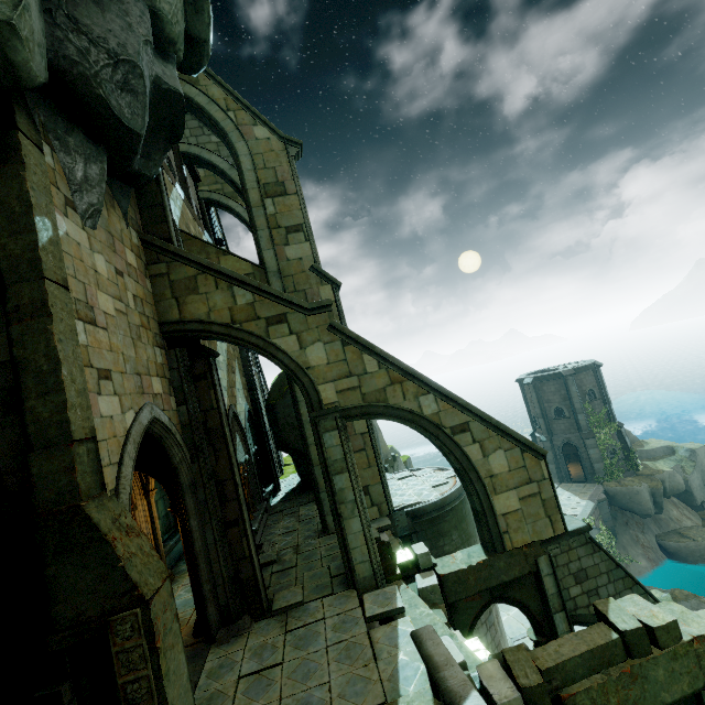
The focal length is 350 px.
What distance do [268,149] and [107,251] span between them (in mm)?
9906

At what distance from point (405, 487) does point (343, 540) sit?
791 centimetres

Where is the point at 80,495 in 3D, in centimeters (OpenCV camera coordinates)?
(-375, 197, 486)

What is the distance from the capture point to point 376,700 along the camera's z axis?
573 cm

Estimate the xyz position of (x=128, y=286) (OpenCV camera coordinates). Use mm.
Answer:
(-5006, -1464, 7871)

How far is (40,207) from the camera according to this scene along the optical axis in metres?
5.48

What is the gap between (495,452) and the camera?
9.98m

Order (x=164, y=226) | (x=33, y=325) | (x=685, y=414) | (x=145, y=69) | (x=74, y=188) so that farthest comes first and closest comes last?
(x=685, y=414) > (x=164, y=226) > (x=145, y=69) > (x=74, y=188) > (x=33, y=325)

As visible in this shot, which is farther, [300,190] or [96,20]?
[300,190]

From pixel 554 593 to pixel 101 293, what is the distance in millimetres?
13164

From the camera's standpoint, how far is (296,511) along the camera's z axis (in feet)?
54.6

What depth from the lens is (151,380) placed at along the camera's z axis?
790 centimetres

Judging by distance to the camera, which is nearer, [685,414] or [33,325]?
[33,325]

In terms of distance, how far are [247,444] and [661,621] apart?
1510cm

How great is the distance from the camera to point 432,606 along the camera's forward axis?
8.57 m

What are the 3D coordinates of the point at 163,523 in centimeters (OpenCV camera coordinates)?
(-796, 722, 1485)

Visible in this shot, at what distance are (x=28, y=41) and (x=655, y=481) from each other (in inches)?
1573

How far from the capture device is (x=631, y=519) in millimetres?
27844

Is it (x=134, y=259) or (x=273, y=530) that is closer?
(x=134, y=259)

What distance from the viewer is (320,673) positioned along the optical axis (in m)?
6.61

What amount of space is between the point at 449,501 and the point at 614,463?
24.6 meters

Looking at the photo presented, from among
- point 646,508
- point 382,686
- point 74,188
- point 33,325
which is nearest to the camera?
point 33,325

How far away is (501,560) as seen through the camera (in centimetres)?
959
